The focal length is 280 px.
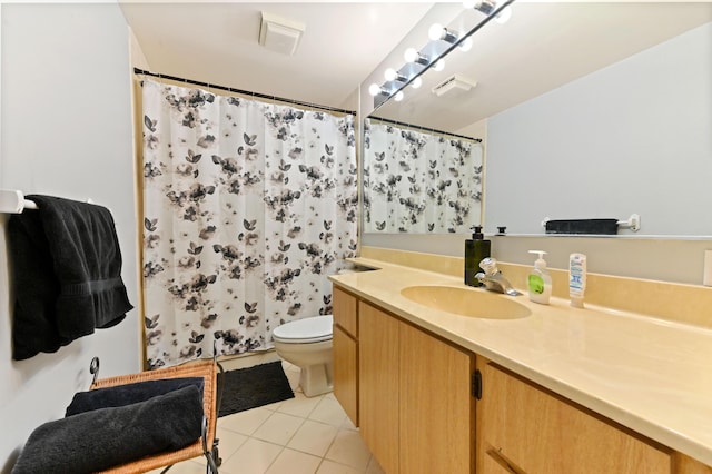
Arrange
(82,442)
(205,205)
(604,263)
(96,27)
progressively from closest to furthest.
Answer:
1. (82,442)
2. (604,263)
3. (96,27)
4. (205,205)

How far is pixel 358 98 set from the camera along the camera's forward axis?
2.27 meters

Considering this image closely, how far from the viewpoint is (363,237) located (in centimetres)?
234

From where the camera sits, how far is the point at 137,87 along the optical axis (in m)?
1.71

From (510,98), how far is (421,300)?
90 centimetres

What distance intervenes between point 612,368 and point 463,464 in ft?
1.24

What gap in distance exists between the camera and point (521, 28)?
108 cm

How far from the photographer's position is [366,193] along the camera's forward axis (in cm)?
225

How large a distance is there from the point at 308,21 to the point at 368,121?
782mm

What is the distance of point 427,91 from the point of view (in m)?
1.57

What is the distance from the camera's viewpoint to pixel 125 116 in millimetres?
1511

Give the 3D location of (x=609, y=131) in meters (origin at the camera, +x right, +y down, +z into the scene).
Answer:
(0.74, -0.31, 0.82)

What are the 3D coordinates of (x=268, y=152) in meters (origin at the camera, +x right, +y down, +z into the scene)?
(-0.63, -0.61, 2.01)

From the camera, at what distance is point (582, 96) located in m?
0.88

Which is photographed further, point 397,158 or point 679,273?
point 397,158

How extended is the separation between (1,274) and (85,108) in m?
0.75

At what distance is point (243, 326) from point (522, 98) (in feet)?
6.77

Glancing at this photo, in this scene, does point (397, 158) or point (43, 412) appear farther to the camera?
point (397, 158)

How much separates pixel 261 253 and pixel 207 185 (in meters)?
0.58

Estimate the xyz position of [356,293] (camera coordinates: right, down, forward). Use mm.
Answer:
(2, 228, 1129)

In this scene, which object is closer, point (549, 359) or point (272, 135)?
point (549, 359)

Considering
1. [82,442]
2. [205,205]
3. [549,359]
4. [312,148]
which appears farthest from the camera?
[312,148]

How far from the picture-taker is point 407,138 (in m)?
1.80
